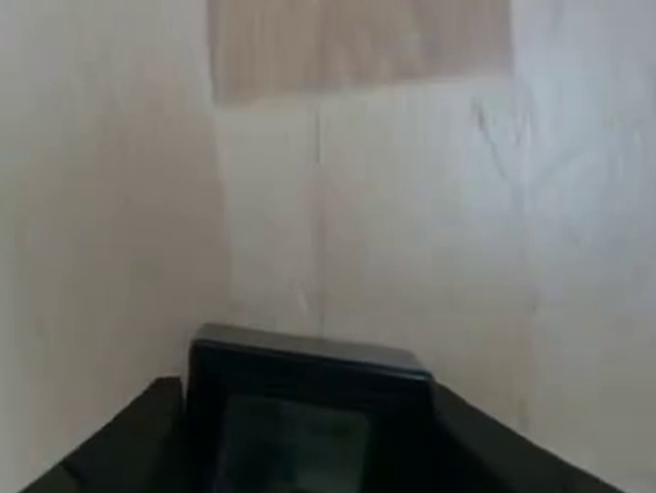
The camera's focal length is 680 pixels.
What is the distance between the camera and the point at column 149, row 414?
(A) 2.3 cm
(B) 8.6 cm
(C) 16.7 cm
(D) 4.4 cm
(B)
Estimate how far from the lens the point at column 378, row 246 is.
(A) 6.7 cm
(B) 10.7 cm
(B)
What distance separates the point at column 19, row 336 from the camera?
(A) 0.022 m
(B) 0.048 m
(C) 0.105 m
(C)
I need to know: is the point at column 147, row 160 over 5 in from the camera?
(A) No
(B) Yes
(A)
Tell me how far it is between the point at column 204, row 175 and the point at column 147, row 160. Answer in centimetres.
0.9 cm
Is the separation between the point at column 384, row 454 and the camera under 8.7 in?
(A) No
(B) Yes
(B)
